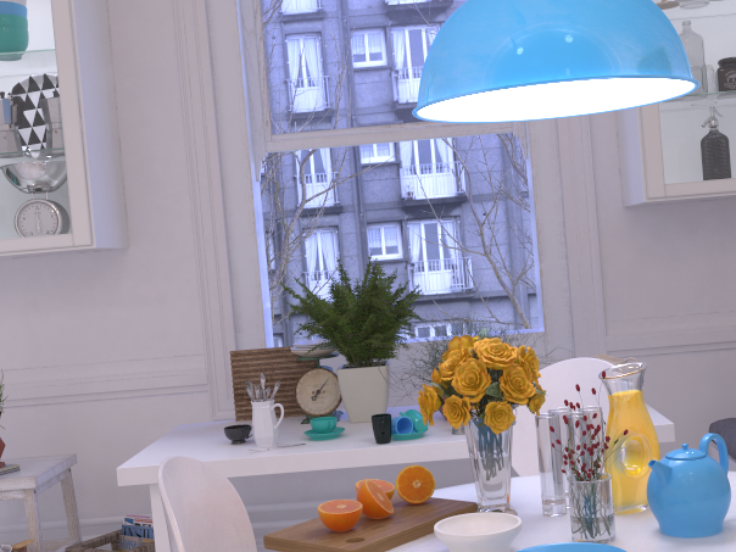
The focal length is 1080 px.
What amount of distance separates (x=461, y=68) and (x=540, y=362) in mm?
2120

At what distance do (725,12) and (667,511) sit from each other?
2.19 meters

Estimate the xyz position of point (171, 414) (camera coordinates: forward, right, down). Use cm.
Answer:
(398, -72, 51)

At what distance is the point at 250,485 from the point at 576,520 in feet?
7.71

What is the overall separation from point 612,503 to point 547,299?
2.18m

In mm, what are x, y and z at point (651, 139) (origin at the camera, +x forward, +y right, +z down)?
(3462, 917, -442)

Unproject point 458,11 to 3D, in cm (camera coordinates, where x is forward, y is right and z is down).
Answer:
(205, 17, -50)

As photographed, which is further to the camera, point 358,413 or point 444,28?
point 358,413

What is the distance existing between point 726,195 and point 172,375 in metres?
2.04

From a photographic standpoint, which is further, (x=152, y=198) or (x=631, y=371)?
(x=152, y=198)

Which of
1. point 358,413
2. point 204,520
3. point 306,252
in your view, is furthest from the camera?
point 306,252

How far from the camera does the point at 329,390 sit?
11.4ft

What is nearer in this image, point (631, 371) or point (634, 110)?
point (631, 371)

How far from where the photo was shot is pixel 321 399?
3.48 meters

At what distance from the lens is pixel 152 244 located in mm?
3970

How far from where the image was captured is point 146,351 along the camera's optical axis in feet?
13.1

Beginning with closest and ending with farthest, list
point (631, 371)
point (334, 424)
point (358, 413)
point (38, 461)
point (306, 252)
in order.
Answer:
point (631, 371), point (334, 424), point (358, 413), point (38, 461), point (306, 252)

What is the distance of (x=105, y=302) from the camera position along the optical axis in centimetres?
398

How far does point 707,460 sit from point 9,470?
97.8 inches

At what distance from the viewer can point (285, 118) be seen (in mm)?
4079

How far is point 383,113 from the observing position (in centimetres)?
406

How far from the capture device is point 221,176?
397 centimetres

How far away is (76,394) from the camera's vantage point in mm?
3976
